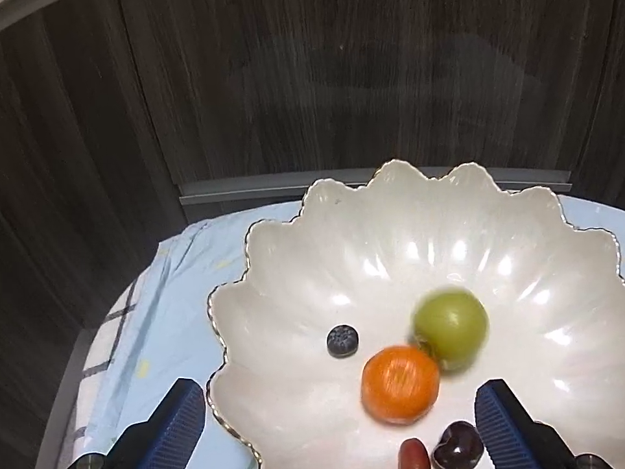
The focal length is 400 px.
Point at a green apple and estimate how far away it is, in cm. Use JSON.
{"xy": [450, 321], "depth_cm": 22.3}
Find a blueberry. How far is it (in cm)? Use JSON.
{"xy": [342, 341], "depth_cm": 25.8}
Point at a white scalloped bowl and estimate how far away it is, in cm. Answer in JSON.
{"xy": [569, 341], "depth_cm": 25.3}
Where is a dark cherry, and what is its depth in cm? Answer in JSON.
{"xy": [458, 453], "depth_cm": 19.6}
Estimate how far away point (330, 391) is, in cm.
24.8
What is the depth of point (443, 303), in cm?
22.8
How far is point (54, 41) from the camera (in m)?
0.340
